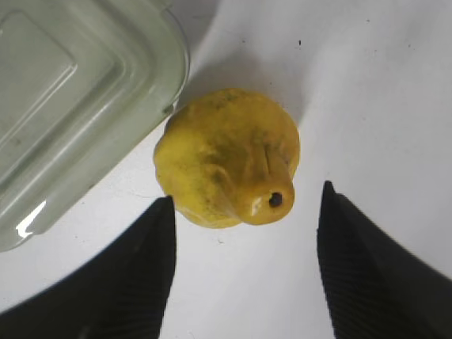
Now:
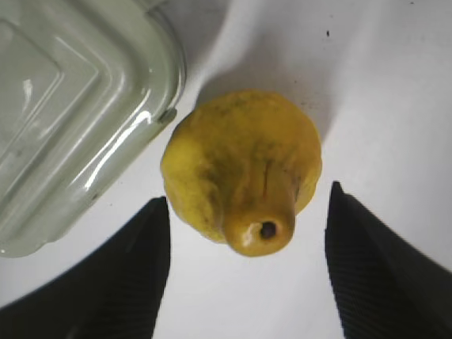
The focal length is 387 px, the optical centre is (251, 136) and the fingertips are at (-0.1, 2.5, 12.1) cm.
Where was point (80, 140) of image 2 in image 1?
[86, 128]
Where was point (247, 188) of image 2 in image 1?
[254, 166]
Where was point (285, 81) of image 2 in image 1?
[261, 82]
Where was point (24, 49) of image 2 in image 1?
[39, 40]
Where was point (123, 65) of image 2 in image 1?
[138, 58]
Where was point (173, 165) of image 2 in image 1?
[172, 153]
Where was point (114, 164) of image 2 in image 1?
[117, 152]
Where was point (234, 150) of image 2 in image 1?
[234, 138]
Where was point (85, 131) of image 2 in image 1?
[91, 119]
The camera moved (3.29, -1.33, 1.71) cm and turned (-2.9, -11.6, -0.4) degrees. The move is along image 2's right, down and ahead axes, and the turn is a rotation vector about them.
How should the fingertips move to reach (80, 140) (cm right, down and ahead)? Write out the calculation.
In image 1: (86, 128)
Lens distortion: small
With the camera's turn undone = (86, 128) rotated by (2.9, 11.6, 0.4) degrees = (172, 109)
Shift in x = 172 - 80 = 92 px
Pixels from centre = 172 - 251 = -79 px
Depth = (focal length · move right - pixels from centre · move ahead) / shift = (387 · 3.29 - (-79) · 1.71) / 92 = (1273.23 - (-135.09)) / 92 = 1408.32 / 92 = 15.3 cm
Right of the camera = (x - centre x) · depth / focal length = (80 - 251) · 15.3 / 387 = -6.8 cm
Down from the camera = (y - centre y) · depth / focal length = (140 - 136) · 15.3 / 387 = 0.2 cm
From the fingertips = (right, down, depth) - fingertips = (-6.8, 0.2, 15.3) - (-0.1, 2.5, 12.1) = (-6.7, -2.3, 3.2) cm
Between the fingers? no
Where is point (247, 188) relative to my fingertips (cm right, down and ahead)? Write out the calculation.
In image 1: (254, 166)
Lens distortion: small
With the camera's turn undone = (254, 166) rotated by (2.9, 11.6, 0.4) degrees = (333, 147)
Shift in x = 333 - 247 = 86 px
Pixels from centre = 333 - 251 = 82 px
Depth = (focal length · move right - pixels from centre · move ahead) / shift = (387 · 3.29 - 82 · 1.71) / 86 = (1273.23 - 140.22) / 86 = 1133.01 / 86 = 13.2 cm
Right of the camera = (x - centre x) · depth / focal length = (247 - 251) · 13.2 / 387 = -0.1 cm
Down from the camera = (y - centre y) · depth / focal length = (188 - 136) · 13.2 / 387 = 1.8 cm
From the fingertips = (right, down, depth) - fingertips = (-0.1, 1.8, 13.2) - (-0.1, 2.5, 12.1) = (0.0, -0.7, 1.1) cm
Between the fingers? maybe
